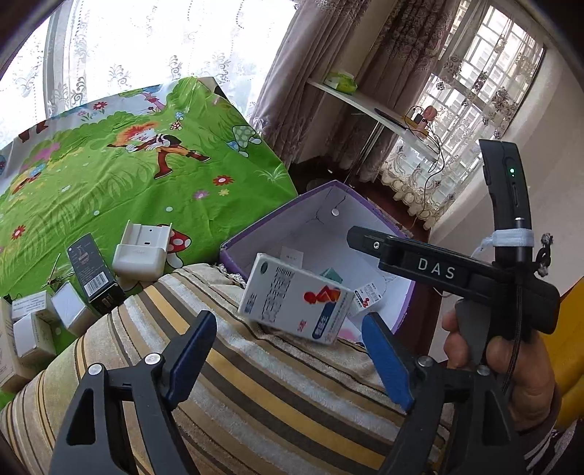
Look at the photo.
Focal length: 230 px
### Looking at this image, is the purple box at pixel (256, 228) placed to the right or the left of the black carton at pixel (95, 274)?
Right.

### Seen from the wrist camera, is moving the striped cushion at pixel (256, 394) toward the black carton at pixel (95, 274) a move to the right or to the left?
Left.

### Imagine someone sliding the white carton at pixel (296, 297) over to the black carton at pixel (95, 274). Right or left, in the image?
Left.

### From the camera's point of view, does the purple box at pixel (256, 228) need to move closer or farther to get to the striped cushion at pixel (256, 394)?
Closer.

